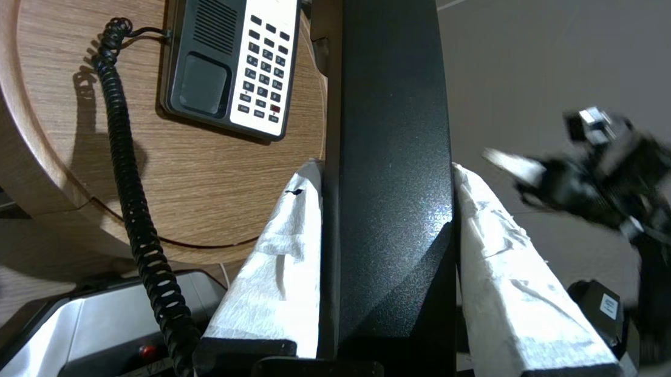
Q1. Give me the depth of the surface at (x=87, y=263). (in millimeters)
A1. 873 millimeters

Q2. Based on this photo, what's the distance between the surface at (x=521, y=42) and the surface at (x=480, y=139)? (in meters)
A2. 0.220 meters

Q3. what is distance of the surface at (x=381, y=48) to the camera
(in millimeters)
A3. 113 millimeters

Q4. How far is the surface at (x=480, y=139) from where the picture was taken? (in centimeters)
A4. 89.3 centimeters

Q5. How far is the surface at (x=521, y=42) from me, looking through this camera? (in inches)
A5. 32.7 inches

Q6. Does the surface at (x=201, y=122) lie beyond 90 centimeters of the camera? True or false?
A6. false

